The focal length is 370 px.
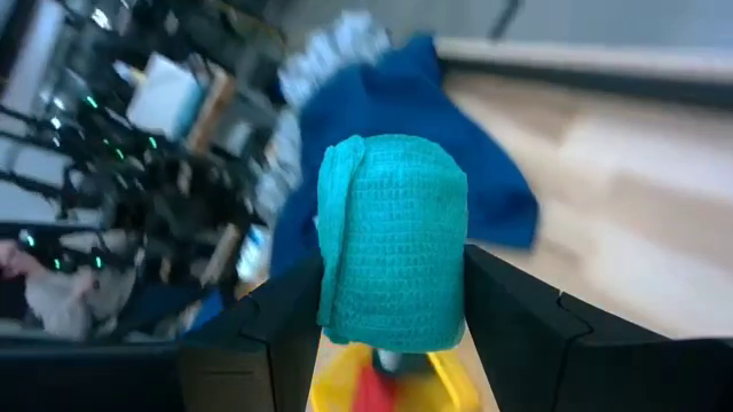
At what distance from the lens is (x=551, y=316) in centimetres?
6.6

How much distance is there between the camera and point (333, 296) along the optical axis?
98 mm

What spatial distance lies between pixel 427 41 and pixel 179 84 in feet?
5.450

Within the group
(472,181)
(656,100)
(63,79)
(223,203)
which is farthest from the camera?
(63,79)

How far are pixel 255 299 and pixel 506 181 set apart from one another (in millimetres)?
317

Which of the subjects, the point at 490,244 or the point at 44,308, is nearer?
the point at 490,244

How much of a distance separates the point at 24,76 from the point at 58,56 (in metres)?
0.359

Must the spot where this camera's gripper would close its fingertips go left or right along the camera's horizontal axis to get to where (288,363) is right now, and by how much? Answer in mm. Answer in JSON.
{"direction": "left", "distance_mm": 23}

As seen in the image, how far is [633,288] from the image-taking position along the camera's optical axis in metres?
0.253

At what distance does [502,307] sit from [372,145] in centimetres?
5.6

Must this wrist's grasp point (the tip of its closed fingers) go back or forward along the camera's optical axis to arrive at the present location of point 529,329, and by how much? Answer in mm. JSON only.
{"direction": "back", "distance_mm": 38}

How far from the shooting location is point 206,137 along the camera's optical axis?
1660 mm

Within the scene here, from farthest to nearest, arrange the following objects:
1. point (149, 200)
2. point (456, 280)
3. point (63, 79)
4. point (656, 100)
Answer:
point (63, 79)
point (149, 200)
point (656, 100)
point (456, 280)

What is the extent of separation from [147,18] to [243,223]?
4493mm

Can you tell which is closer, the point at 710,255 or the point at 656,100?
the point at 710,255

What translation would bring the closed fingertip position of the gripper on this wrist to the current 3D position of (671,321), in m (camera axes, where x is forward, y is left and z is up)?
(0.124, -0.184, -0.055)

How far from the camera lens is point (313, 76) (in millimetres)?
531

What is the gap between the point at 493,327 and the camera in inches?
3.38

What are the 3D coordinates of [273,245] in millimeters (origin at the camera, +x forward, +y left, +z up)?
(595, 143, -64)

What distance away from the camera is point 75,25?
382.3 centimetres

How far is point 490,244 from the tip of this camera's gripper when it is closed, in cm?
26.1

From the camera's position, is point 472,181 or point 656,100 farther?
point 472,181

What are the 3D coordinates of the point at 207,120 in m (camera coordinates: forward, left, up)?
(1.619, 0.677, 0.368)

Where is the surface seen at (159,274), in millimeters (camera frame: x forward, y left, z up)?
(521, 286, -97)

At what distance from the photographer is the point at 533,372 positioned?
7.1cm

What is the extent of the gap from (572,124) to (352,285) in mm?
305

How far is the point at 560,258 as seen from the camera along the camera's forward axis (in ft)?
0.974
